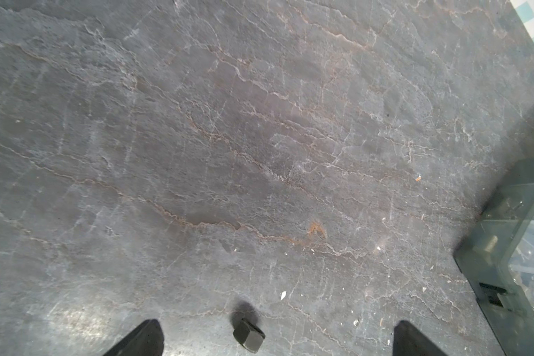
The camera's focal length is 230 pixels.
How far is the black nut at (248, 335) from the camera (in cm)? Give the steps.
Physical span ≈ 2.1 cm
Edges: (236, 326), (261, 344)
Span in the image = √((261 - 236)² + (344 - 326)²) = 31 px
Depth = focal length · physical span / span in the image = 230 · 2.1 / 31 = 15.6 cm
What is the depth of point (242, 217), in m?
0.181
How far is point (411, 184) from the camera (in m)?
0.252
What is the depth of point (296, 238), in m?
0.197
